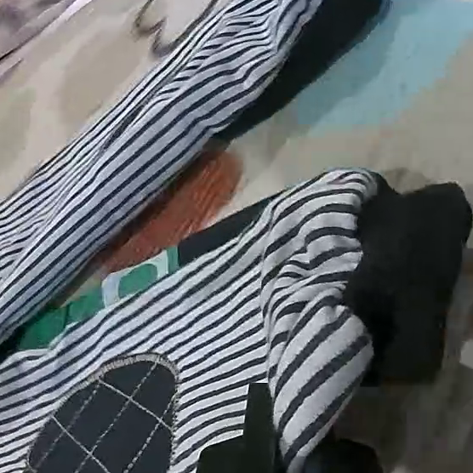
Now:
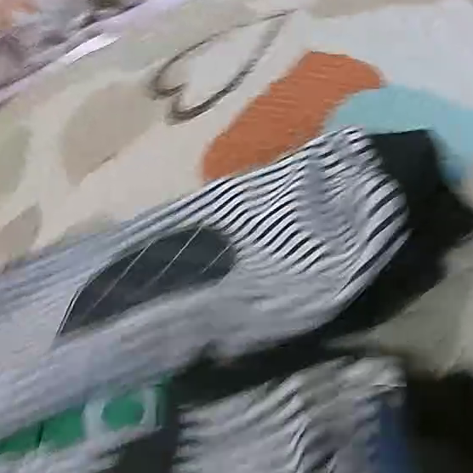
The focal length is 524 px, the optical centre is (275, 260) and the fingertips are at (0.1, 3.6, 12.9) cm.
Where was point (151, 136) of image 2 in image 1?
[132, 78]
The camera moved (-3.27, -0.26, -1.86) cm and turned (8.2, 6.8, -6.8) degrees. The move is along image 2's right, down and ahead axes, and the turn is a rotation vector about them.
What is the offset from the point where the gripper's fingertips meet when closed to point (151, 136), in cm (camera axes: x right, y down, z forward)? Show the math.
Match in image 1: (132, 78)
Lens distortion: large, but it mostly cancels out here
Without the rotation = (132, 78) rotated by (-8.2, -6.8, 6.8) degrees = (89, 134)
Shift in x = 89 − 151 = -62 px
Pixels from centre = 89 − 275 = -186 px
Depth = (focal length × move right − pixels from centre × move ahead) / shift = (524 × (-3.27) − (-186) × (-1.86)) / (-62) = (-1713.48 − 345.96) / (-62) = -2059.44 / (-62) = 33.2 cm
Right of the camera ≈ -8.2 cm
Down from the camera ≈ -8.2 cm
From the fingertips = (right, down, depth) − fingertips = (-8.2, -8.2, 33.2) − (0.1, 3.6, 12.9) = (-8.3, -11.8, 20.3) cm
Between the fingers? no
